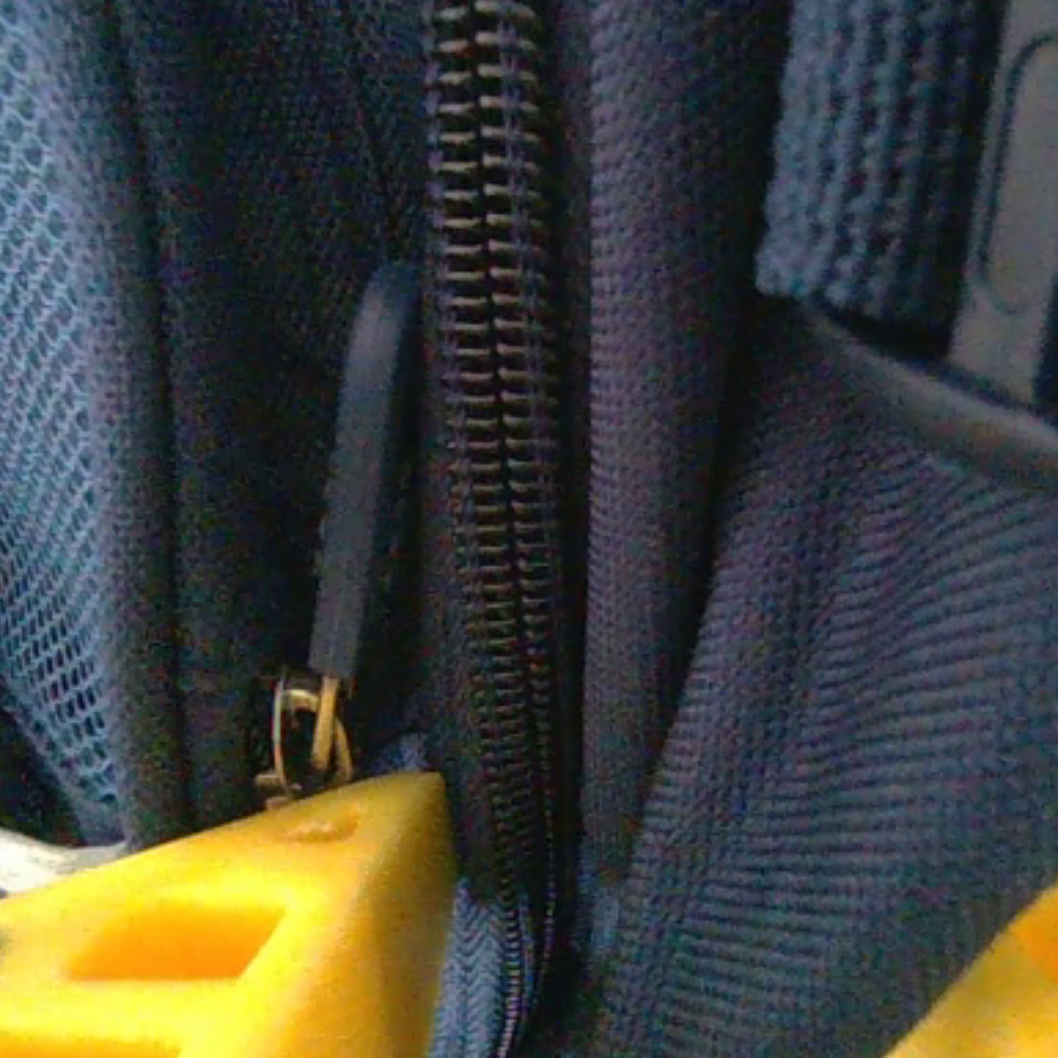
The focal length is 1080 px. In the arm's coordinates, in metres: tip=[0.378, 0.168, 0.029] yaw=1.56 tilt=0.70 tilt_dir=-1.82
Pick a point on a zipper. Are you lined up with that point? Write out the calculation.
Zipper: pixel (485, 432)
Where the gripper would land, going straight down: (660, 811)
Offset right in the picture ≈ -0.004 m
Offset up in the picture ≈ 0.037 m
Picture right, in the arm's axes = (cos(yaw), sin(yaw)) = (cos(1.56), sin(1.56)) = (0.011, 1.000)
Picture up, in the arm's axes = (-sin(yaw), cos(yaw)) = (-1.000, 0.011)
Move = offset right × picture right + offset up × picture up = -0.004 × (0.011, 1.000) + 0.037 × (-1.000, 0.011) = (-0.037, -0.004) m
Target = tip + move = (0.378, 0.168) + (-0.037, -0.004) = (0.341, 0.164) m
Length of the move = √((-0.037)² + (-0.004)²) = 0.037 m
Lined up (within 0.02 m)? 0.037 ≥ 0.02, so no
